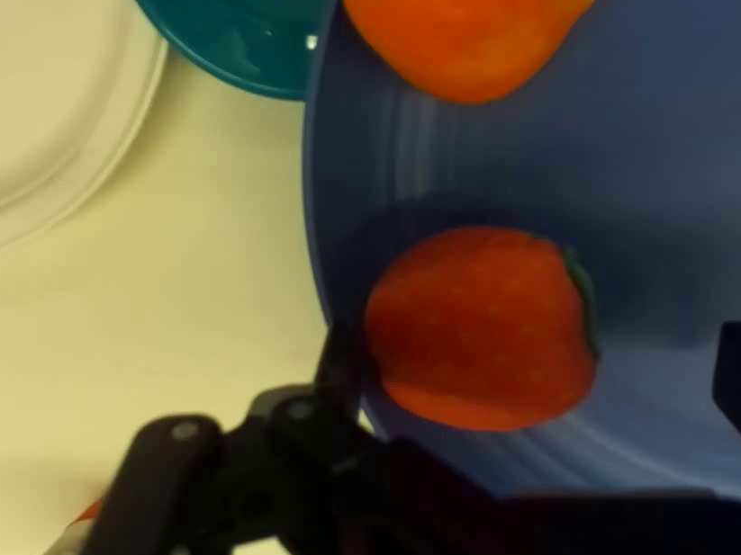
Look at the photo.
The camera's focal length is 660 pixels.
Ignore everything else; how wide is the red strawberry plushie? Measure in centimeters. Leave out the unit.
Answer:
5.1
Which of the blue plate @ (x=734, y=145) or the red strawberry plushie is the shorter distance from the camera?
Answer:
red strawberry plushie
